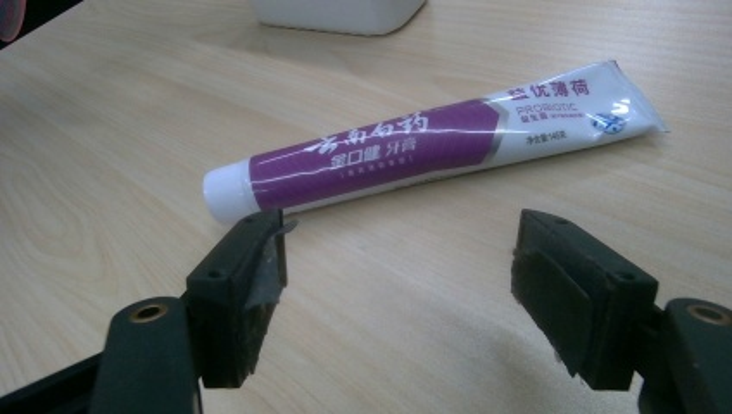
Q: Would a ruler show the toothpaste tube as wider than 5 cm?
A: No.
